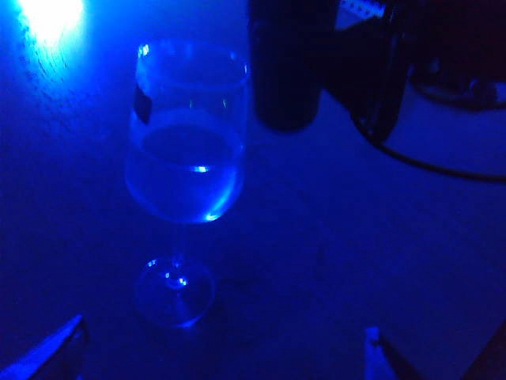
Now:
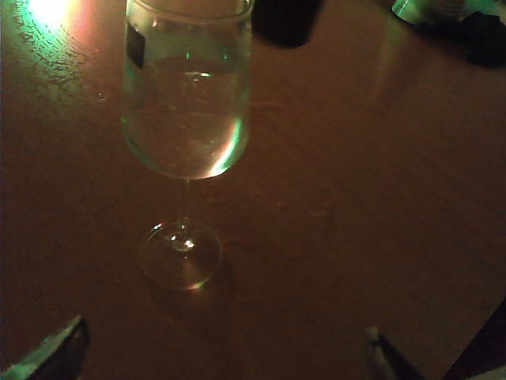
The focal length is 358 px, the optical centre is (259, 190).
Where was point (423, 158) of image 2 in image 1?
[410, 198]
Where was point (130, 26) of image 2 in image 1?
[138, 88]
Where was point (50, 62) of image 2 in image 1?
[53, 100]
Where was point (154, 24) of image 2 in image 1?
[160, 89]
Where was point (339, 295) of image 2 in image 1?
[329, 335]
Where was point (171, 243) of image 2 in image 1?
[164, 280]
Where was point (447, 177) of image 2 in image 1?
[434, 217]
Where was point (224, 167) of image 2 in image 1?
[219, 213]
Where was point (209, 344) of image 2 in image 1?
out of view
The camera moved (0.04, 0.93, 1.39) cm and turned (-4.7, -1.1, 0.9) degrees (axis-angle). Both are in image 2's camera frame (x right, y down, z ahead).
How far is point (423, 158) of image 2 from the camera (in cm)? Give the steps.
Match in image 1: (410, 198)
Lens distortion: small
Corrected for the turn = (410, 198) rotated by (4.7, 1.1, -0.9) degrees = (418, 166)
Disparity in y = 166 - 158 = 8 px, too small to triangulate
Estimated depth ≈ 50.1 cm
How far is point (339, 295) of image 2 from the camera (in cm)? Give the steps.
Match in image 1: (329, 335)
Lens distortion: small
Corrected for the turn = (329, 335) rotated by (4.7, 1.1, -0.9) degrees = (336, 301)
Disparity in y = 301 - 295 = 6 px, too small to triangulate
Estimated depth ≈ 33.0 cm
